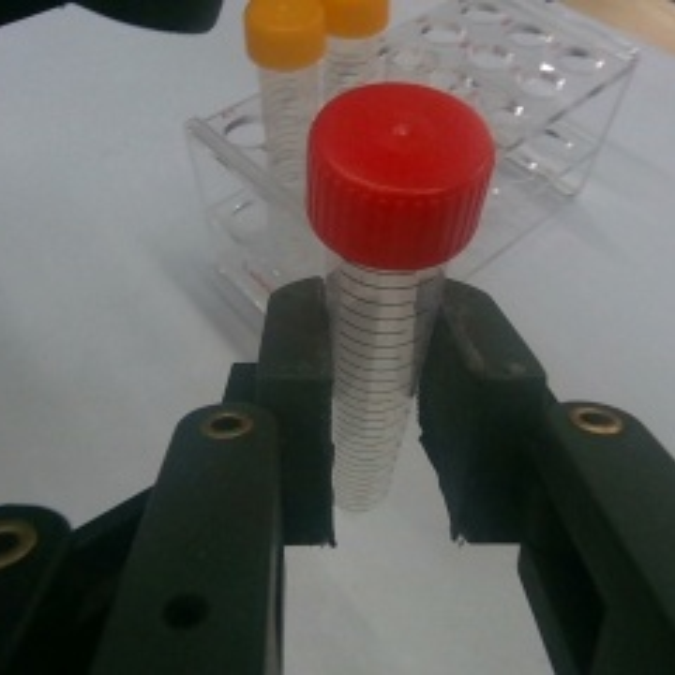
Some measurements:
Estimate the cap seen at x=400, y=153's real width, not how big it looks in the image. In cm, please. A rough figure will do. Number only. 2
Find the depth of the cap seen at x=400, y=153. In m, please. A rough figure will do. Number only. 0.06
